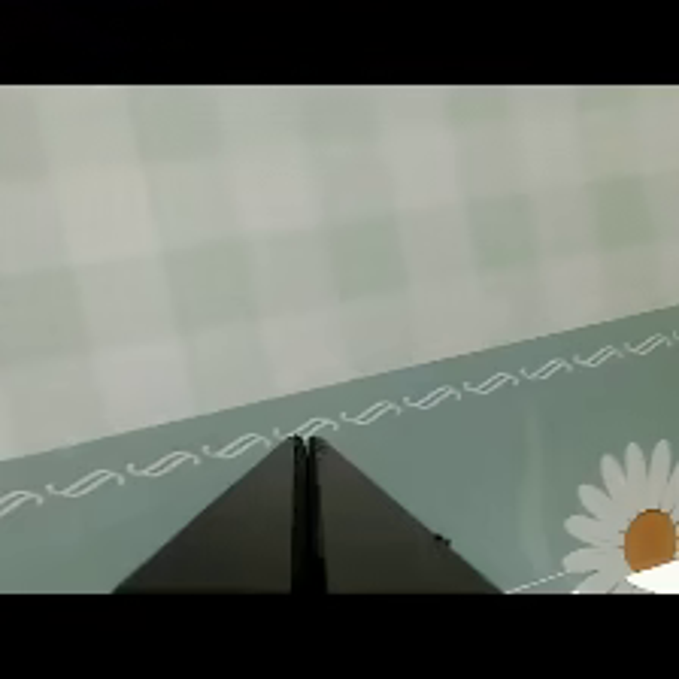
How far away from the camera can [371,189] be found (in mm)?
360

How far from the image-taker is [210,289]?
33.5 cm

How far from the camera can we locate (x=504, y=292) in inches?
15.16

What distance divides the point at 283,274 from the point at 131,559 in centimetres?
14.8

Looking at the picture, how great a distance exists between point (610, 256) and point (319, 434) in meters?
0.195

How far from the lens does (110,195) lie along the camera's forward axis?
12.59 inches

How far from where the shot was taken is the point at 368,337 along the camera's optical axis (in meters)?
0.361

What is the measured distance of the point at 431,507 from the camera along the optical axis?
375 mm

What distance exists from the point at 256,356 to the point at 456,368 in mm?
107

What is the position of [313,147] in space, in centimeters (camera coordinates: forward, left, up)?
(35.0, 0.1, 9.8)

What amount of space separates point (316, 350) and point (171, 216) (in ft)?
0.303

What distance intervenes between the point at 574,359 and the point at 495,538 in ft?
0.350

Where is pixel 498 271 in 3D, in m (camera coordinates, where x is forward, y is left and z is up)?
(0.384, -0.096, 0.042)

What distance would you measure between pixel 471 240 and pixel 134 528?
0.716ft

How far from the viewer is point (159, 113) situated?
326mm

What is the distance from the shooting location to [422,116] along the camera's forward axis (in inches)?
14.49

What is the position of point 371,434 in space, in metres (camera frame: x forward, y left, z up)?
(0.363, -0.027, -0.042)

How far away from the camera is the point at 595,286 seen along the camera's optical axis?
40.3 centimetres
